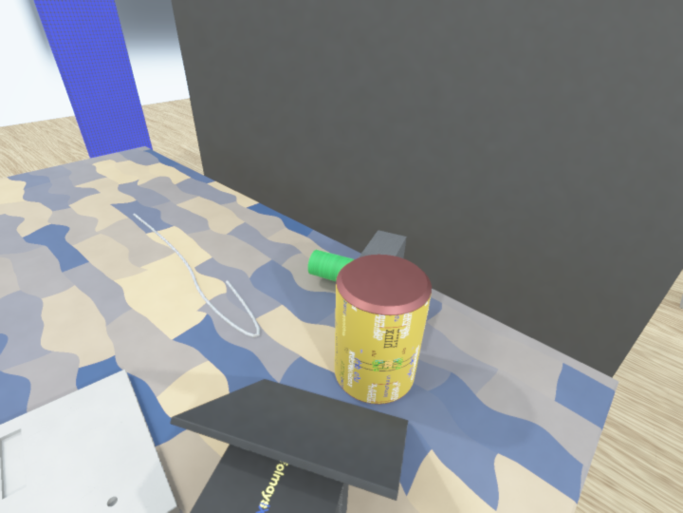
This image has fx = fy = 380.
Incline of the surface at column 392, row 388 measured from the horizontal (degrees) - 90°
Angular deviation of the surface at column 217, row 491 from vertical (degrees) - 90°
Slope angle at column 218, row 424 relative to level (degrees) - 41°
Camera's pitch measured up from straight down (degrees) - 56°
